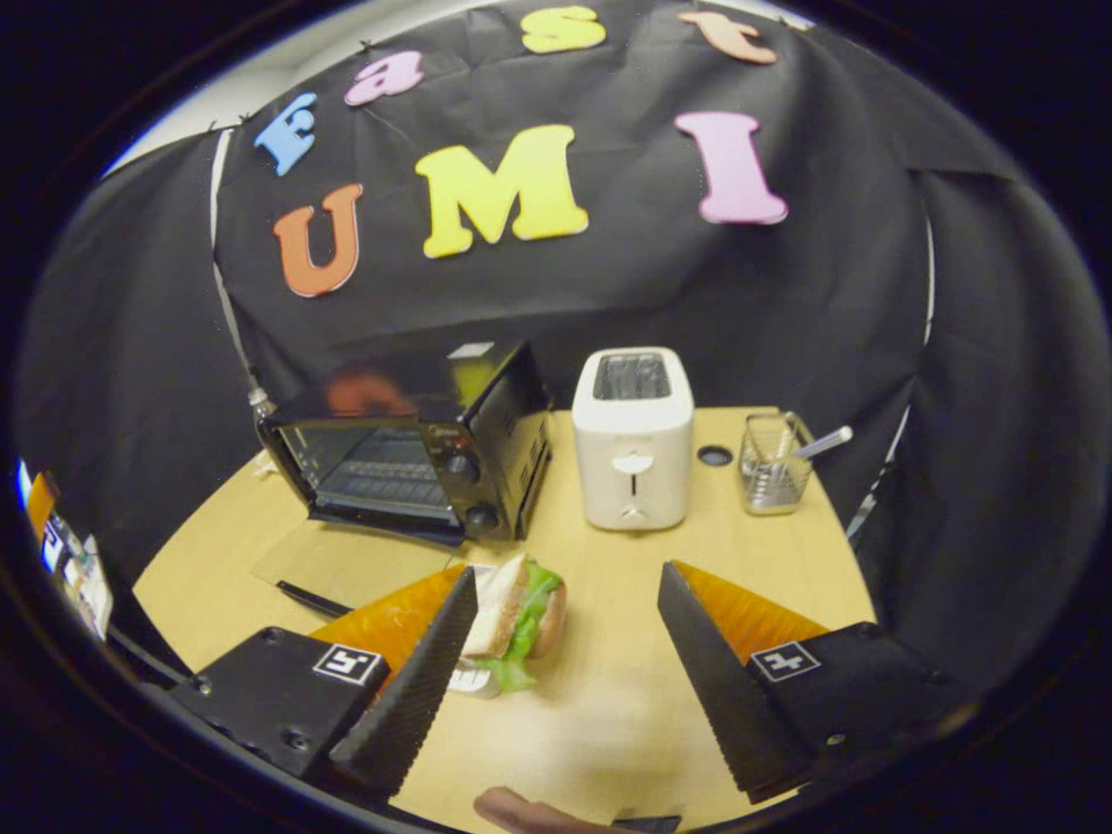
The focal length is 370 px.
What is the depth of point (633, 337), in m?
0.721
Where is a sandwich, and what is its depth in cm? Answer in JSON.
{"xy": [521, 589], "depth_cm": 25.0}
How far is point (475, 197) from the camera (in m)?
0.618
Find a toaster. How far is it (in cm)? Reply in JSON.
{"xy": [639, 490], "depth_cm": 39.3}
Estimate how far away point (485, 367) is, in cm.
44.4
